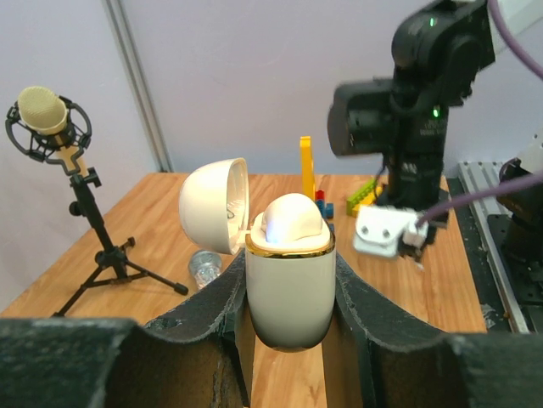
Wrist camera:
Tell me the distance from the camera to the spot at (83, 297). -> 59.5 cm
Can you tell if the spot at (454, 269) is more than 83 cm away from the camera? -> No
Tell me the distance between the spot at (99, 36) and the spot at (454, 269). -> 80.7 cm
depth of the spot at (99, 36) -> 77.7 cm
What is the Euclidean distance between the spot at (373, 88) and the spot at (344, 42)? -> 44.9 cm
